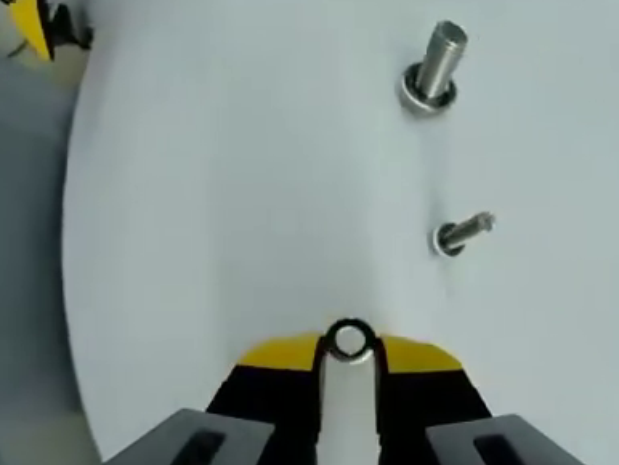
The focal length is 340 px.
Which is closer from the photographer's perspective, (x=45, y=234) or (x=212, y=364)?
(x=212, y=364)

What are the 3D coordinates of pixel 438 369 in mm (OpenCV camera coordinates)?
(34, 39, 83)

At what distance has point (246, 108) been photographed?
21.0 centimetres

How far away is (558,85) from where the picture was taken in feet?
0.644

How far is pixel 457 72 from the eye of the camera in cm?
20.4

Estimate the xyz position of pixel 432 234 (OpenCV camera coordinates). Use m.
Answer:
(0.070, 0.002, 0.186)

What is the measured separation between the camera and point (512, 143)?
0.191 metres

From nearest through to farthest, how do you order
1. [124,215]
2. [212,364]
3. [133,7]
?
[212,364], [124,215], [133,7]

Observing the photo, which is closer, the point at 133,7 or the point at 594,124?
the point at 594,124

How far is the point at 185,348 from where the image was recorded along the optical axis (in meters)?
0.186

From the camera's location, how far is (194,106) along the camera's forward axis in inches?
8.41

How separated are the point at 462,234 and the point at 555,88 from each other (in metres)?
0.171

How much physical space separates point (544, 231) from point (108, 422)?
317mm

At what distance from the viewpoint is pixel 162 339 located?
18.7cm

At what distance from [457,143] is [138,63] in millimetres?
250

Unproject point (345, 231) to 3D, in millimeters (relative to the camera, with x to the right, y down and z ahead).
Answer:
(20, 0, 190)

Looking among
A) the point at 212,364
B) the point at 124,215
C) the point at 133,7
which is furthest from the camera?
the point at 133,7

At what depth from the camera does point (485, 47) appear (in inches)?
8.14

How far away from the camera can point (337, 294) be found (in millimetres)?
185

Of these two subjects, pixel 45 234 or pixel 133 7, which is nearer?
pixel 45 234

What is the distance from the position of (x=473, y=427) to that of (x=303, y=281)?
0.448 feet

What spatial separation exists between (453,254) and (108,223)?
0.218 m

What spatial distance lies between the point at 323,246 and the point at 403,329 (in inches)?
2.54
